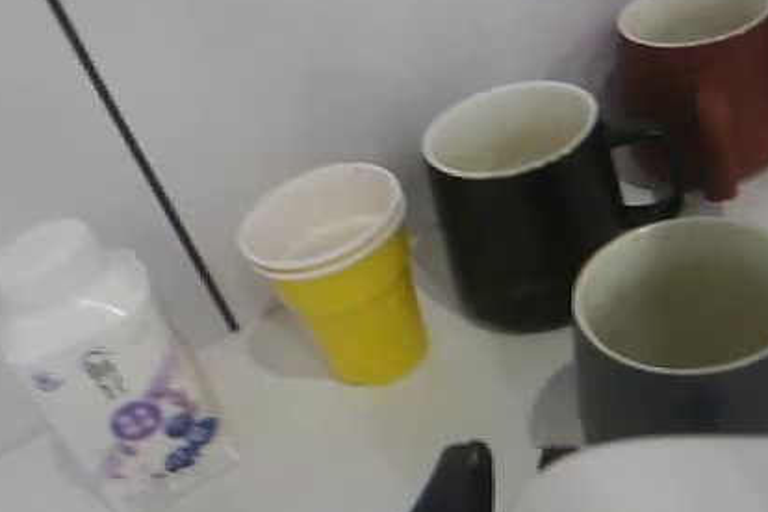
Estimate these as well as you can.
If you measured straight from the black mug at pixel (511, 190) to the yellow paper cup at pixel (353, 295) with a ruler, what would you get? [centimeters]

8.0 cm

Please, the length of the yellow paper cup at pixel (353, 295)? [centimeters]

10.1 cm

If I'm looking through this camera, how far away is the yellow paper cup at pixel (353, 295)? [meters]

0.383 m

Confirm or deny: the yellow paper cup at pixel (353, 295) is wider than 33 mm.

yep

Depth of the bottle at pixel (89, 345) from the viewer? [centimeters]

34.5 cm

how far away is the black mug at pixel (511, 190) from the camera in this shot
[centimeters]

38.4 cm

